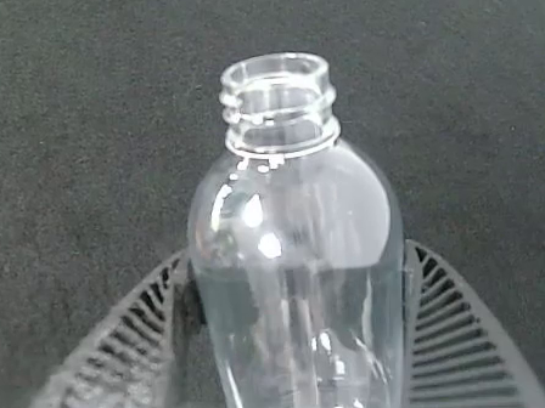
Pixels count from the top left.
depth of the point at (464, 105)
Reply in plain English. From where the picture was taken, the point at (464, 105) is about 27.5 centimetres away.
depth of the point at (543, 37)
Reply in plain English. From the lens, the point at (543, 37) is about 28.7 centimetres away.
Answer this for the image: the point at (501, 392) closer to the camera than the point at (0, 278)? yes
